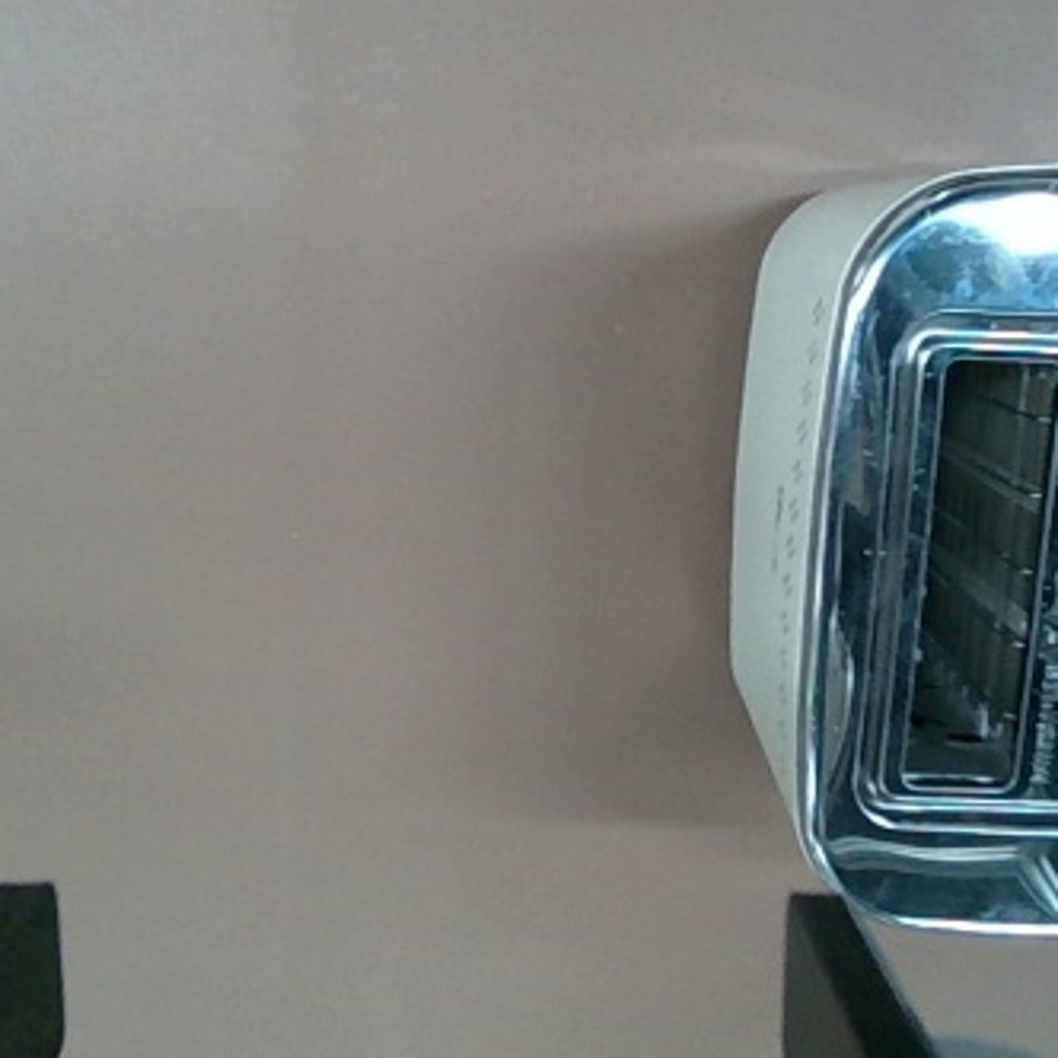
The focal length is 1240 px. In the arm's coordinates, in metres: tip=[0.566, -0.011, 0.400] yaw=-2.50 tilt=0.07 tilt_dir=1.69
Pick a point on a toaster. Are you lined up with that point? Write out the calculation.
Toaster: pixel (1040, 546)
Going straight down, the gripper lands at: (513, 446)
Error right in the image ≈ 0.170 m
Error up in the image ≈ -0.006 m
Image right, in the arm's axes = (cos(yaw), sin(yaw)) = (cos(-2.50), sin(-2.50)) = (-0.801, -0.598)
Image up, in the arm's axes = (-sin(yaw), cos(yaw)) = (0.598, -0.801)
Move = error right · image right + error up · image up = 0.170 · (-0.801, -0.598) + (-0.006) · (0.598, -0.801) = (-0.140, -0.097) m
Goal = tip + move = (0.566, -0.011) + (-0.140, -0.097) = (0.426, -0.108) m
Distance to move = √((-0.140)² + (-0.097)²) = 0.170 m
Lined up (within 0.02 m)? 0.170 ≥ 0.02, so no
